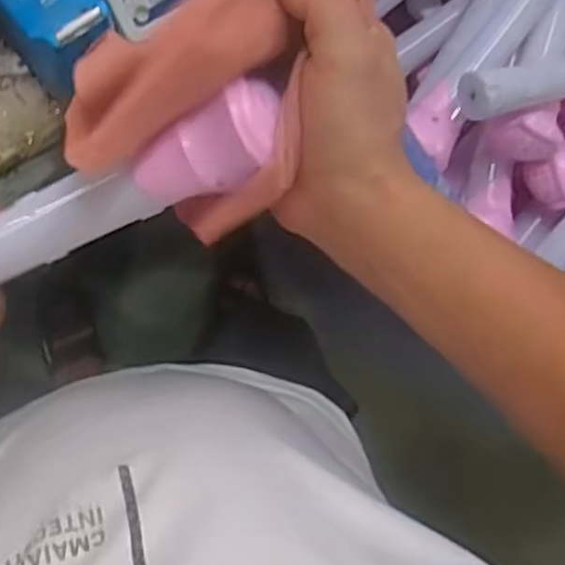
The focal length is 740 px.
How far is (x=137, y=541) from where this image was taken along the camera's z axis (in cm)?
29.5

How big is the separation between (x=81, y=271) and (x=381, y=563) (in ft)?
3.063

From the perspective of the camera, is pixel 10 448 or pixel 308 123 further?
pixel 10 448

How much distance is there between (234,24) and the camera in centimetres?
26.9

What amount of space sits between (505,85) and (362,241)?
254 millimetres

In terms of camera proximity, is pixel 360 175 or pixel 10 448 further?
pixel 10 448

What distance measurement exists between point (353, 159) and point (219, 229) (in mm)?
66

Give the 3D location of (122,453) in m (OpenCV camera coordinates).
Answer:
(-0.071, 0.074, 0.329)

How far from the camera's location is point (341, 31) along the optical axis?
272 millimetres

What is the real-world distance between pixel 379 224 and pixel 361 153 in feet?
0.104

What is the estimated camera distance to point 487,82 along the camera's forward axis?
504 mm

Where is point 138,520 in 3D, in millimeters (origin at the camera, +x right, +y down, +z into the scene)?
(-58, 93, 301)

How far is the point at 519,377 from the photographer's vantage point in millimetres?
322

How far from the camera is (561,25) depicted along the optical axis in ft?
1.902

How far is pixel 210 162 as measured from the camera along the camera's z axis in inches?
11.81

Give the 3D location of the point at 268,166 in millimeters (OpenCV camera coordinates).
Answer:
(-6, -47, 294)

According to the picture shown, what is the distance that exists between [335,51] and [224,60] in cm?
4.2

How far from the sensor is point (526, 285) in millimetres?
309

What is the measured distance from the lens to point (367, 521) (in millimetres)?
337

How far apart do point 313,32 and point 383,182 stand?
65 mm
